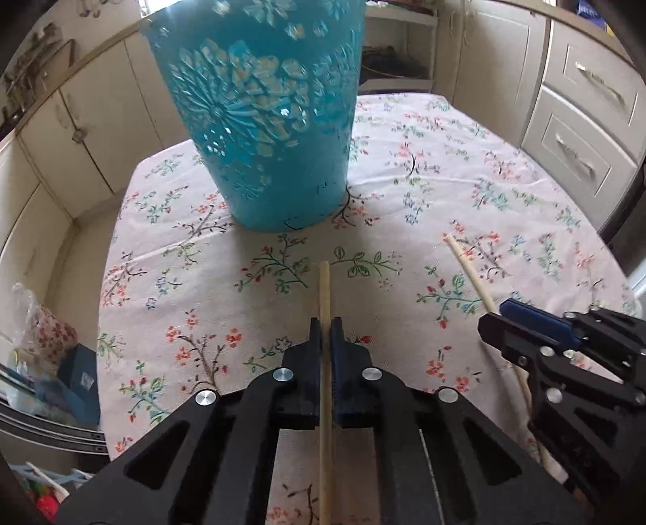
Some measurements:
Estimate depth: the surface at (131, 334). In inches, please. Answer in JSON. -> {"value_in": 5.2}
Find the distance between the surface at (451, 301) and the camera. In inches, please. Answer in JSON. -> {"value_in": 5.4}
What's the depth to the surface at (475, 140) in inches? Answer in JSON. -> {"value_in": 9.7}
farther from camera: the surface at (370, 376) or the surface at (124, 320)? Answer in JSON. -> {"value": "surface at (124, 320)"}
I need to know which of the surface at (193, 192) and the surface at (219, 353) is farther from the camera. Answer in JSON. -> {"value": "surface at (193, 192)"}
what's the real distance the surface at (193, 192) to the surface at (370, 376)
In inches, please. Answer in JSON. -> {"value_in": 8.7}
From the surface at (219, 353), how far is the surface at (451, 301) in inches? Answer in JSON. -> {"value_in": 5.6}
